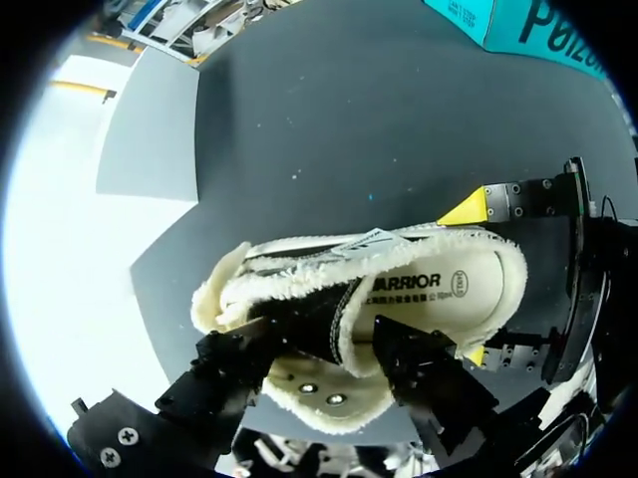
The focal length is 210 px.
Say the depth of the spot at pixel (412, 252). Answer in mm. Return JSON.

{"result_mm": 84}

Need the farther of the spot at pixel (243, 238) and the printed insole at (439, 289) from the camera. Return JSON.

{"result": "spot at pixel (243, 238)"}

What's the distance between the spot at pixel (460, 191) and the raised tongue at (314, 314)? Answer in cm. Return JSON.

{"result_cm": 13.4}

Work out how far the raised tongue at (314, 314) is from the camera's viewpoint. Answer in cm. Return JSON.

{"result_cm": 10.4}

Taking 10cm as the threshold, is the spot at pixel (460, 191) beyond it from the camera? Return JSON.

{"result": true}

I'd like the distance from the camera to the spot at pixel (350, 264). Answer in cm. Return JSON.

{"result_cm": 7.4}

